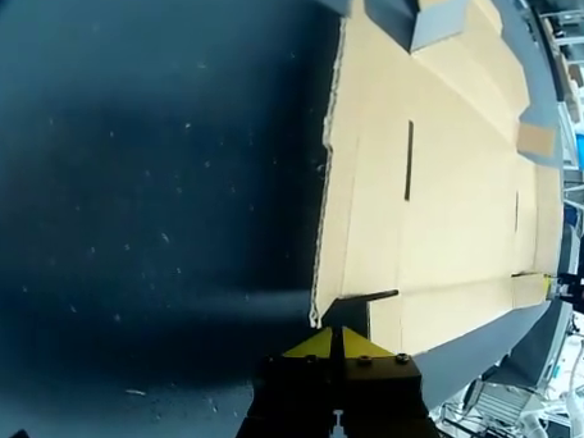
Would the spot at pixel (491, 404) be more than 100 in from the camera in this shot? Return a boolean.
False
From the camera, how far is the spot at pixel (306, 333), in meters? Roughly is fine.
0.11 m.
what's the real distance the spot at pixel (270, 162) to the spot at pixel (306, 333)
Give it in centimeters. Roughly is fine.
7 cm.
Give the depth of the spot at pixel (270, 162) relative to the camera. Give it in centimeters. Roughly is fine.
10 cm.
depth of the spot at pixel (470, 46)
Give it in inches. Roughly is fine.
6 in.
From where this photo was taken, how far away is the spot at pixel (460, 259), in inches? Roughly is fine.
6 in.
